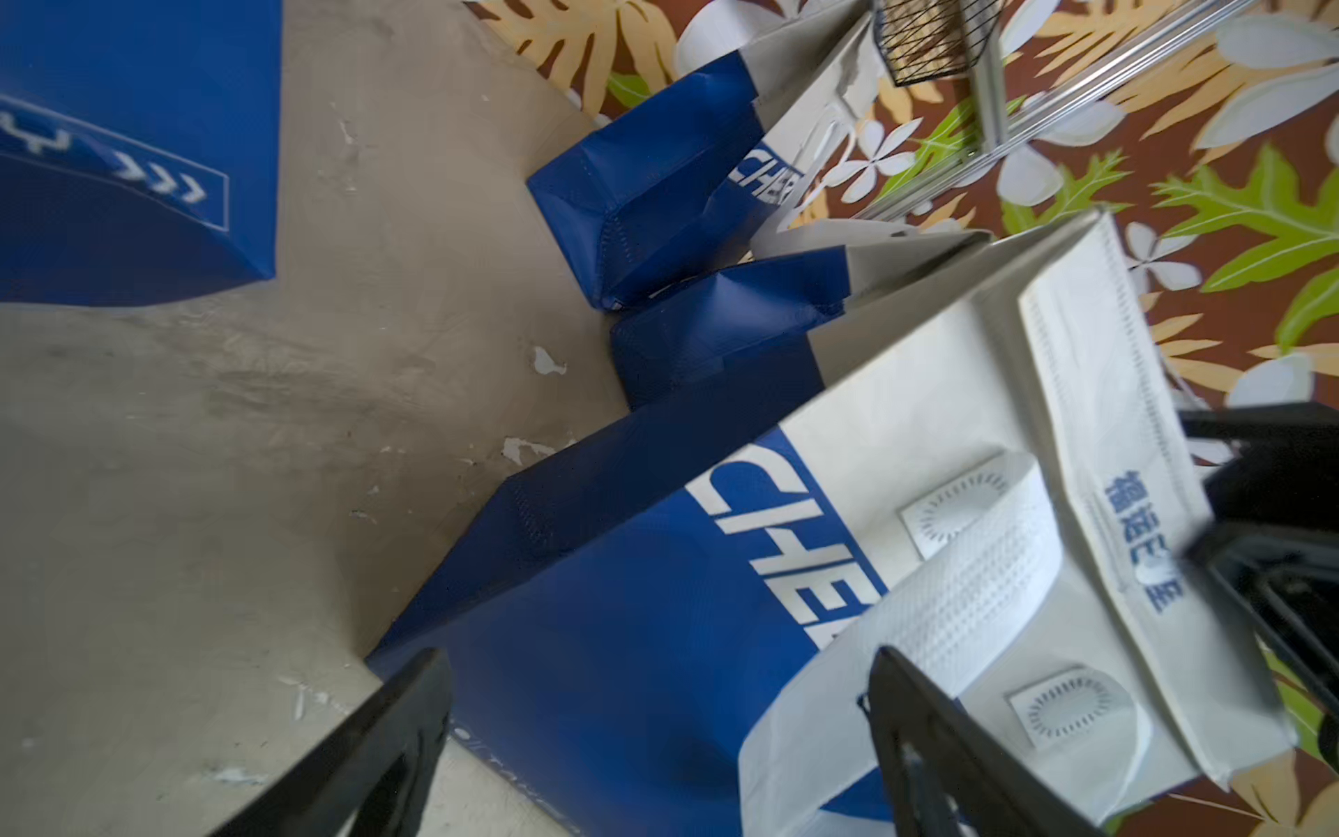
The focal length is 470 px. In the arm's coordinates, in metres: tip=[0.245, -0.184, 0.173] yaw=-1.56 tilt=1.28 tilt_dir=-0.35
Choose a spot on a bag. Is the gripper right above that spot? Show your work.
Bag: at (657, 617)
Spot straight below the gripper: (342, 731)
Error right in the picture ~ 0.024 m
Error up in the picture ~ 0.019 m
Picture right, in the arm's axes = (cos(yaw), sin(yaw)) = (cos(-1.56), sin(-1.56)) = (0.011, -1.000)
Picture up, in the arm's axes = (-sin(yaw), cos(yaw)) = (1.000, 0.011)
Move = error right * picture right + error up * picture up = 0.024 * (0.011, -1.000) + 0.019 * (1.000, 0.011) = (0.019, -0.024) m
Target = tip + move = (0.245, -0.184) + (0.019, -0.024) = (0.264, -0.208) m
Distance to move = sqrt(0.019**2 + (-0.024)**2) = 0.031 m
Lined up (within 0.02 m)? 0.031 >= 0.02, so no
